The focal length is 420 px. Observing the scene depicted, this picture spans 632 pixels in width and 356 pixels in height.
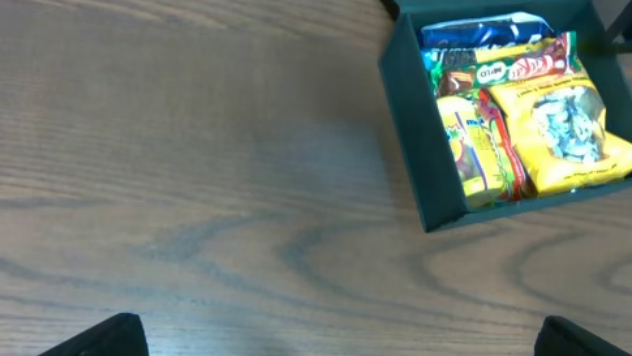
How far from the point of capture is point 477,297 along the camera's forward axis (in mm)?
374

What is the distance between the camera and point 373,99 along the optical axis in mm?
420

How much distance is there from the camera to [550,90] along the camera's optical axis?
1.243ft

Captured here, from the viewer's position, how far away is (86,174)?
0.37 meters

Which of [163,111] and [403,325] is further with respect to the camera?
[163,111]

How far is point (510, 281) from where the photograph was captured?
0.38 metres

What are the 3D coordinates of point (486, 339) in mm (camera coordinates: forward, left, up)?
(364, -151, -143)

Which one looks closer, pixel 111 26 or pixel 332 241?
pixel 332 241

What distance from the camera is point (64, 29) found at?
40.3 centimetres

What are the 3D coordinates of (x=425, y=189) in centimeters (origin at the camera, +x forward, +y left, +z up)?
(37.4, -9.8, -1.1)

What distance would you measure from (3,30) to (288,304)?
356 millimetres

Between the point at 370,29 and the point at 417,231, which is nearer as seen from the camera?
the point at 417,231

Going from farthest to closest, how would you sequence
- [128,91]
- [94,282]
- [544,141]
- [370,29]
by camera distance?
[370,29] > [128,91] > [544,141] > [94,282]

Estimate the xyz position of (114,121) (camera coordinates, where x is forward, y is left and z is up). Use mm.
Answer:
(383, 178, 49)

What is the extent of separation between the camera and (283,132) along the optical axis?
39.8cm

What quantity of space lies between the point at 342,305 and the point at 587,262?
24.7cm

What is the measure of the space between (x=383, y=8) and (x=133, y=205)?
31.9cm

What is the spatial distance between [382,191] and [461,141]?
85 mm

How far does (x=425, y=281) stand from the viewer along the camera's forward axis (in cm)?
37.3

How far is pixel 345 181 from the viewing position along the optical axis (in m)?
0.39

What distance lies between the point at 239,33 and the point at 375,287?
0.908 ft

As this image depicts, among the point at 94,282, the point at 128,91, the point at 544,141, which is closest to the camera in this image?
the point at 94,282

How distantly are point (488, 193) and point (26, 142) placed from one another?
0.39 metres
